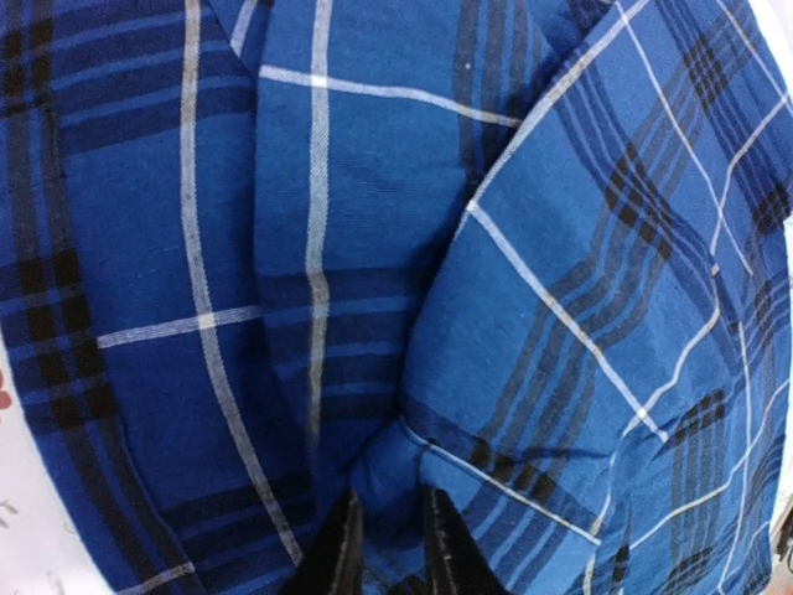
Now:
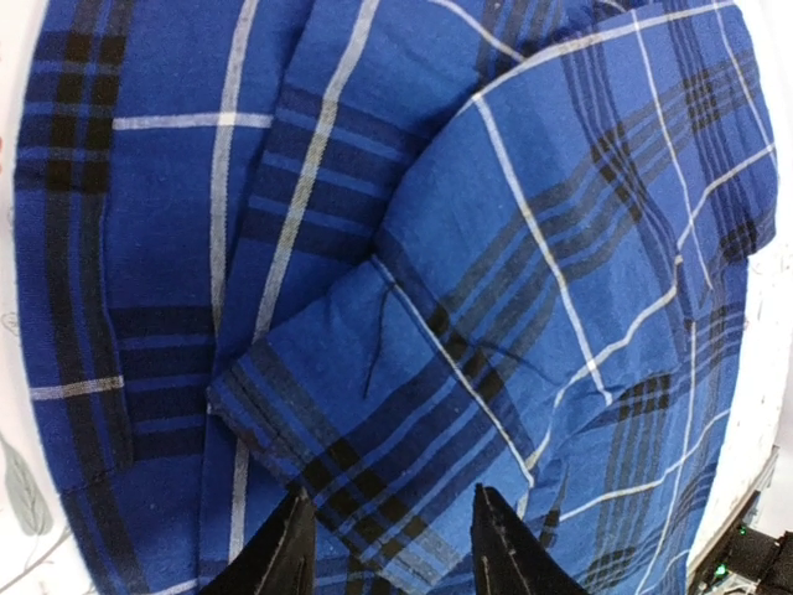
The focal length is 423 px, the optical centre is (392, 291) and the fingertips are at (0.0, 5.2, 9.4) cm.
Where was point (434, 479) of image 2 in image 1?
[503, 582]
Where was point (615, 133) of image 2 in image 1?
[626, 158]
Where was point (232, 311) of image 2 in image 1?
[274, 487]
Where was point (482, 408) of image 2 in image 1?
[538, 511]
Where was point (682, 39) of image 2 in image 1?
[672, 10]
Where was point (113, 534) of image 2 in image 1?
out of view
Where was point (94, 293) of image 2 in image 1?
[141, 502]
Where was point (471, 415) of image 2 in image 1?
[528, 522]
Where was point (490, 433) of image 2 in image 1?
[550, 528]
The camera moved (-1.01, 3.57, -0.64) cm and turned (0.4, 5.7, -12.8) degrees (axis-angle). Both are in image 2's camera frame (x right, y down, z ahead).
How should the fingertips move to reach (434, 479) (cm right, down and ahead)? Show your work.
In image 1: (503, 582)
Lens distortion: too large to triangulate
Depth: about 10.7 cm
Right of the camera: about 1.1 cm
Down from the camera: about 5.1 cm
Offset = (right, down, depth) - fingertips = (1.1, 5.1, 10.7) - (0.0, 5.2, 9.4) = (1.1, -0.1, 1.3) cm
If I closed now, would that point be between the fingertips? maybe
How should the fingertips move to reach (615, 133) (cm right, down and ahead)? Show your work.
In image 1: (626, 158)
Lens distortion: too large to triangulate
Depth: about 14.8 cm
Right of the camera: about 9.1 cm
Down from the camera: about -6.5 cm
Offset = (right, down, depth) - fingertips = (9.1, -6.5, 14.8) - (0.0, 5.2, 9.4) = (9.1, -11.7, 5.4) cm
If I closed now, would that point be between the fingertips? no
